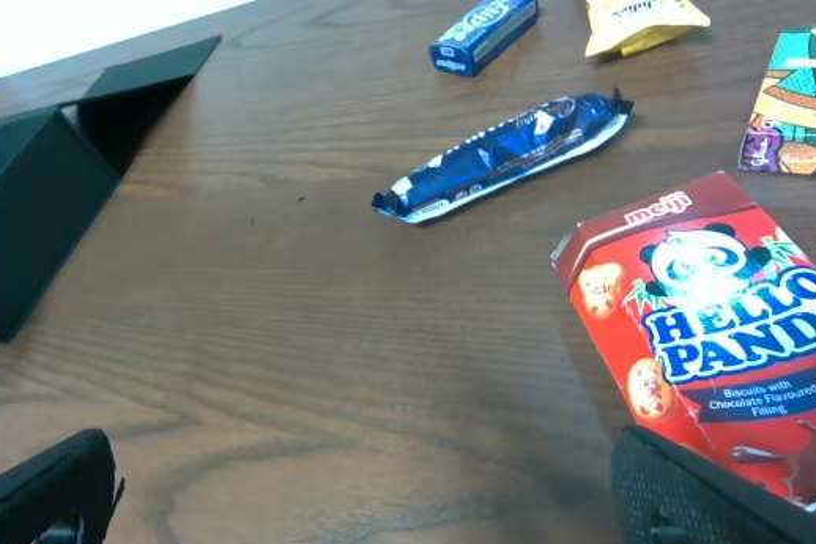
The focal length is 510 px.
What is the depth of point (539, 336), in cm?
23.2
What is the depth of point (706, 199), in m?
0.194
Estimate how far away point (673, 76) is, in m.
0.297
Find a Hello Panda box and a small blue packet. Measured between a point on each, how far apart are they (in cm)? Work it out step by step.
Hello Panda box: at (725, 325), depth: about 16.4 cm
Small blue packet: at (564, 128), depth: about 27.3 cm
Offset across the image: about 9.7 cm
Depth offset = 27.3 - 16.4 = 10.9 cm
Straight-line distance = sqrt(offset across the image^2 + depth offset^2) = sqrt(9.7^2 + 10.9^2) = 14.6 cm
